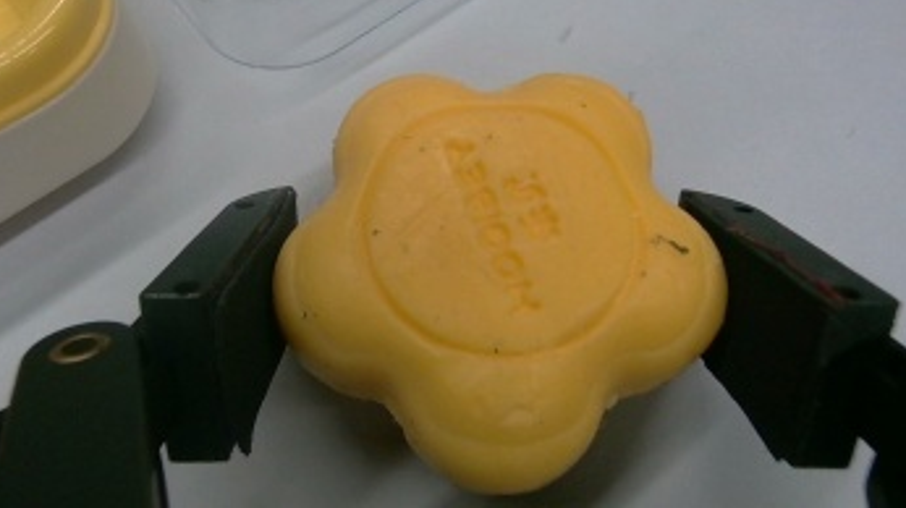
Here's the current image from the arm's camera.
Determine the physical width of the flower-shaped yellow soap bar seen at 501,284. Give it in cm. About 5.2 cm
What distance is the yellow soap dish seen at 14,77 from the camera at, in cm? About 9.0 cm
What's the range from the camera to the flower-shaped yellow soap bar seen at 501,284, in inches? About 2.6 in
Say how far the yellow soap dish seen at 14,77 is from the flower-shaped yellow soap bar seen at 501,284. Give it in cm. About 8.3 cm
